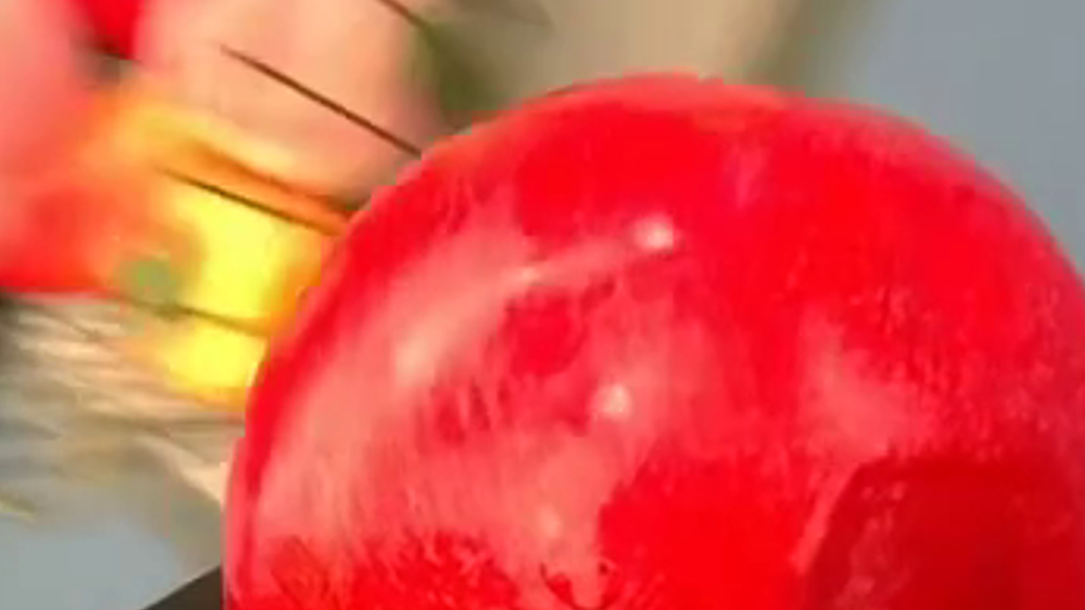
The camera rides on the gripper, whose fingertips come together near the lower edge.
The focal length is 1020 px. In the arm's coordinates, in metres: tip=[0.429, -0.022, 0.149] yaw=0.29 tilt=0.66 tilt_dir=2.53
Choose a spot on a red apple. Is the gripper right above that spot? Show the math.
Red apple: at (699, 526)
Spot straight below the gripper: (674, 587)
Gap right in the picture ≈ 0.019 m
Gap up in the picture ≈ 0.005 m
Picture right, in the arm's axes = (cos(yaw), sin(yaw)) = (cos(0.29), sin(0.29)) = (0.958, 0.286)
Picture up, in the arm's axes = (-sin(yaw), cos(yaw)) = (-0.286, 0.958)
Move = gap right × picture right + gap up × picture up = 0.019 × (0.958, 0.286) + 0.005 × (-0.286, 0.958) = (0.017, 0.010) m
New position = tip + move = (0.429, -0.022) + (0.017, 0.010) = (0.446, -0.012) m
Length of the move = √(0.017² + 0.010²) = 0.01972 m
Lined up (within 0.02 m)? 0.01972 < 0.02, so yes
